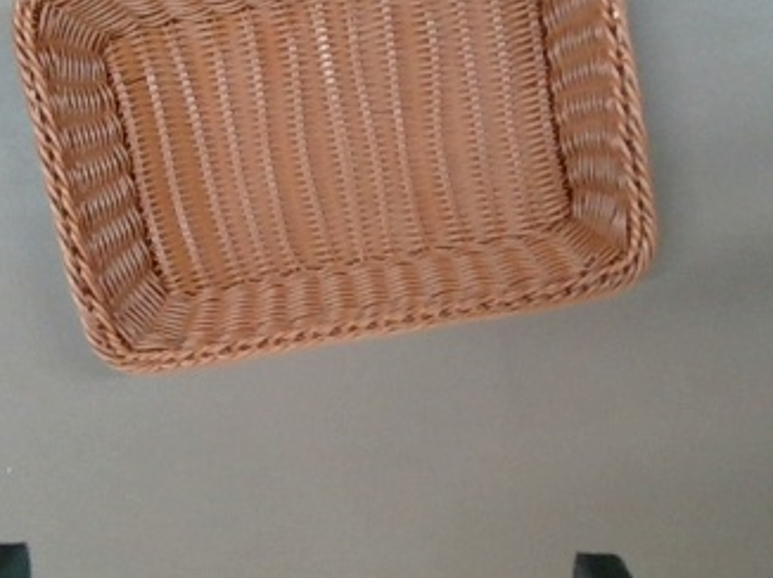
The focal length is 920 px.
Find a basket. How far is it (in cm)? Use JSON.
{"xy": [345, 121], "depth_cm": 58.3}
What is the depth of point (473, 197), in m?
0.587
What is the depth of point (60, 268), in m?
0.607
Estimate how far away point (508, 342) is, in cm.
60.7
